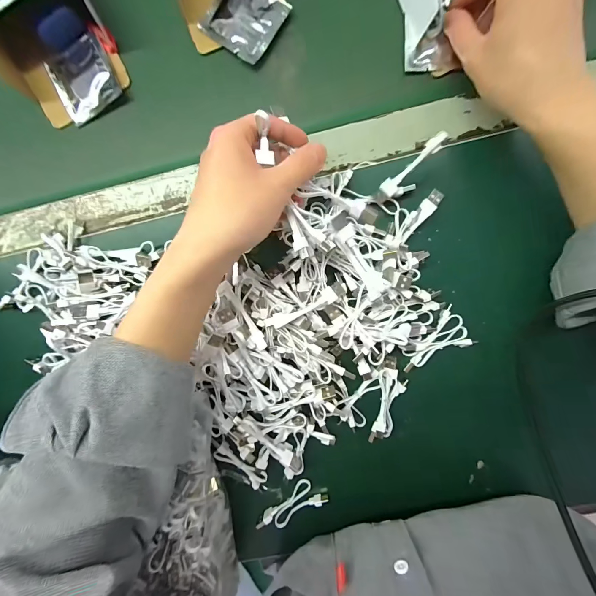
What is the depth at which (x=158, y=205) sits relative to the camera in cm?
30.7

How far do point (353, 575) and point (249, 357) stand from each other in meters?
0.20

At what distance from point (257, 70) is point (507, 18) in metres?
0.21

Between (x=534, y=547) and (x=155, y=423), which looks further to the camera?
(x=534, y=547)

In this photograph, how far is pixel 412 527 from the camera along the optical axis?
269mm

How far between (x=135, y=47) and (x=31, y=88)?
11.3cm

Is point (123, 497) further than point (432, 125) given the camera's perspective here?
No

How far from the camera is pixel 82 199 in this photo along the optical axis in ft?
1.02

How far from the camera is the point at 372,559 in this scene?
25.0 centimetres

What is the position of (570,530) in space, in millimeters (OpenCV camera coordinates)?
(197, 168, 215)

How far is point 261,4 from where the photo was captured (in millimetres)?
280

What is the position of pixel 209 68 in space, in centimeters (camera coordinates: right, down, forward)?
(-8.8, -22.8, 29.5)

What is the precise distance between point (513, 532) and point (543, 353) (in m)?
0.17

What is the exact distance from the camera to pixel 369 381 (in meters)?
0.30

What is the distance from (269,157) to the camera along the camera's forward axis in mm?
222

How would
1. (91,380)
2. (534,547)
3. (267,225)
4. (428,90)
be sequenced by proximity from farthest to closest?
1. (428,90)
2. (534,547)
3. (267,225)
4. (91,380)

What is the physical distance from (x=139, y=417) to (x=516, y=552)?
0.30m

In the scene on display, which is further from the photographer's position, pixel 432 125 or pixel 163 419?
pixel 432 125

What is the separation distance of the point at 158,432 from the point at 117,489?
4.0cm

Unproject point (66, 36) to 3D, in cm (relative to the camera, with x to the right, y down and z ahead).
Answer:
(-22.3, -25.2, 28.8)

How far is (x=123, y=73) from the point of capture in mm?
297

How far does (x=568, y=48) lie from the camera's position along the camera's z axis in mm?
210

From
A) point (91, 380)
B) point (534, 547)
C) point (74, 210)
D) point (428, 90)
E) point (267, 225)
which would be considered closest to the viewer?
point (91, 380)
